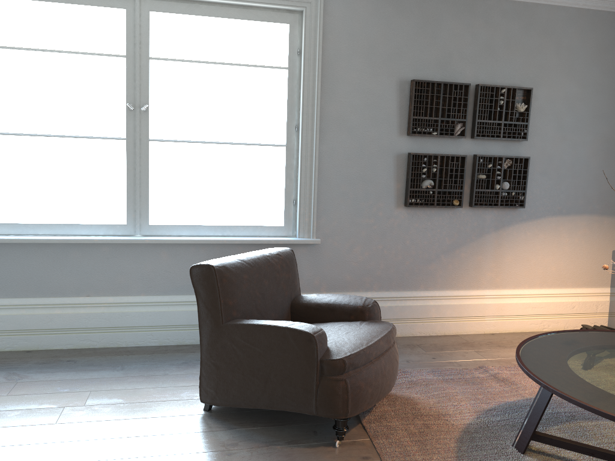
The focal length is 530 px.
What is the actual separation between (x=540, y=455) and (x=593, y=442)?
1.13 feet

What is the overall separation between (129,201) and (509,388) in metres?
2.77

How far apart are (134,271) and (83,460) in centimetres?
164

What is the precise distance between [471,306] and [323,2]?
2.60 meters

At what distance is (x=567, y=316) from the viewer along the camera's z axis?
4524 mm

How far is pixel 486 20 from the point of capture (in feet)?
13.5

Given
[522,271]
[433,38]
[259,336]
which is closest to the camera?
[259,336]

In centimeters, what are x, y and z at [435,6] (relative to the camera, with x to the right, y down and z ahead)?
(96, -167, 402)

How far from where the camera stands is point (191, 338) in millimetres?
3855

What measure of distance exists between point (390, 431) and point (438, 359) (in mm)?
1192

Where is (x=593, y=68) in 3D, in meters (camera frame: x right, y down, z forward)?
(2.34, -1.30, 4.36)

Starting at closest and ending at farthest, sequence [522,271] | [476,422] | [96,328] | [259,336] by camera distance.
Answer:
1. [259,336]
2. [476,422]
3. [96,328]
4. [522,271]

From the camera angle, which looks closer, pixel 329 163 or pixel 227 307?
pixel 227 307

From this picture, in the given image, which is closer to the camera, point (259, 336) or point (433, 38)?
point (259, 336)

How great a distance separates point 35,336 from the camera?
363 centimetres

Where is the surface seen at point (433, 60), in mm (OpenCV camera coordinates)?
(960, -1268, 4063)

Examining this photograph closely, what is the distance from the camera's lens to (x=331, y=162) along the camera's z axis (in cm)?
398

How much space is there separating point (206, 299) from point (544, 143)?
123 inches

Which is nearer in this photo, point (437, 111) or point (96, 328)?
point (96, 328)

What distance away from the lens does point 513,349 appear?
3.99m

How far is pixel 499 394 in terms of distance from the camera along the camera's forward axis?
10.1ft

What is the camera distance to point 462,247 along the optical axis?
428 cm

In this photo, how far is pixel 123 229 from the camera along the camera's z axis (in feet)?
12.3
